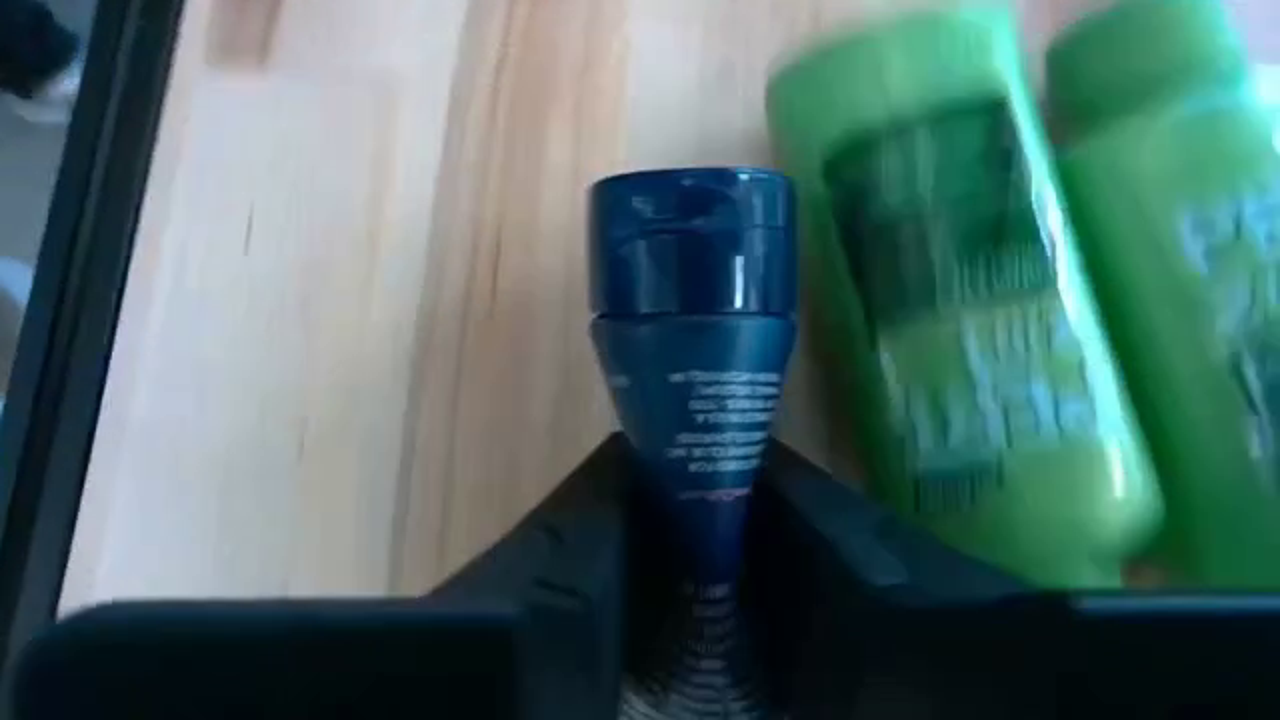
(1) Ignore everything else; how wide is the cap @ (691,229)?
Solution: 0.017 m
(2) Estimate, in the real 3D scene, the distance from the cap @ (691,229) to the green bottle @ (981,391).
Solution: 0.040 m
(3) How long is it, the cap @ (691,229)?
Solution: 0.026 m
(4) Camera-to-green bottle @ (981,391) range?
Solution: 0.079 m
